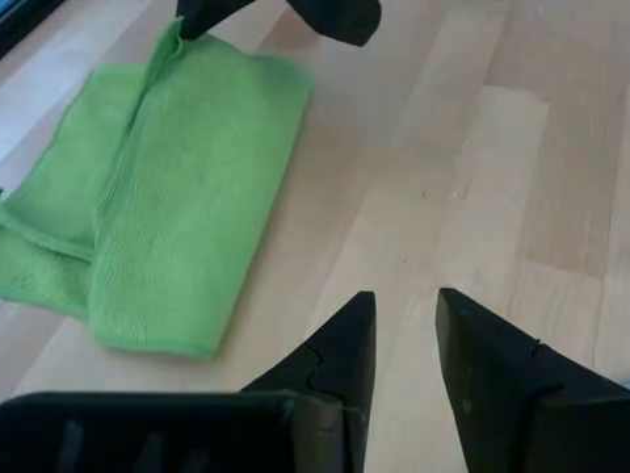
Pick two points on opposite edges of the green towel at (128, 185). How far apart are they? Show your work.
Real size ≈ 18.8 cm
Opposite edges: (72, 315), (192, 40)
Size in the image = √((192 - 72)² + (315 - 40)²) = 300 px
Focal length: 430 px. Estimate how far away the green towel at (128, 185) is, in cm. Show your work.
Depth = focal length × real size / size in the image = 430 × 18.8 / 300 = 26.9 cm
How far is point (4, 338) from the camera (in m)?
0.24
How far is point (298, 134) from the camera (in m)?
0.30
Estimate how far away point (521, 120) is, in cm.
28.4
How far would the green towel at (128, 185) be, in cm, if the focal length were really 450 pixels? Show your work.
Depth = focal length × real size / size in the image = 450 × 18.8 / 300 = 28.2 cm
